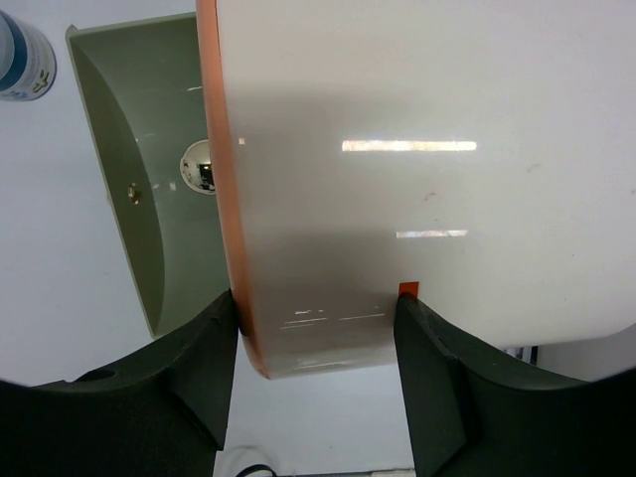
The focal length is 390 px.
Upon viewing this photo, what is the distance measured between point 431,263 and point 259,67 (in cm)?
7.9

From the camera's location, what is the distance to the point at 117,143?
11.60 inches

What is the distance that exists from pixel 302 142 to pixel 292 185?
0.48 inches

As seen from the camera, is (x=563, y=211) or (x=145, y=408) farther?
(x=563, y=211)

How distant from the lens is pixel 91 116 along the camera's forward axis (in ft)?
0.861

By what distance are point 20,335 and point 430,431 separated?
16.45 inches

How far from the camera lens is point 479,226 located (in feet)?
0.415

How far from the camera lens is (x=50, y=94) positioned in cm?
33.1

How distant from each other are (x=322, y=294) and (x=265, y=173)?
0.141 feet

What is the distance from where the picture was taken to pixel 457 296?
0.448 ft

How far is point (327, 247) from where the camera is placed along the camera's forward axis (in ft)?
0.395

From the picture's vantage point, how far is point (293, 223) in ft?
0.379

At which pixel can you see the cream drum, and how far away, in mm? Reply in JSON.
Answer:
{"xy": [417, 149], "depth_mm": 114}

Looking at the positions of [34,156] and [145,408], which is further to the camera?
[34,156]

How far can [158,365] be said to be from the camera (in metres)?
0.080

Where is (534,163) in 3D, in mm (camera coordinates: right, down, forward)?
(66, -25, 122)

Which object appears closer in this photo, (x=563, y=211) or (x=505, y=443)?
(x=505, y=443)

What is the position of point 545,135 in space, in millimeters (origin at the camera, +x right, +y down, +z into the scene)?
(68, -33, 120)
